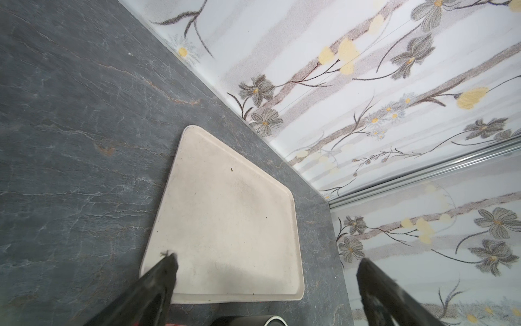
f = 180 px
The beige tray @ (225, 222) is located 25.2cm from the end effector's fingertips.
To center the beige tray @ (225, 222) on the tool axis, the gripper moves 7.2cm left and 15.4cm down.
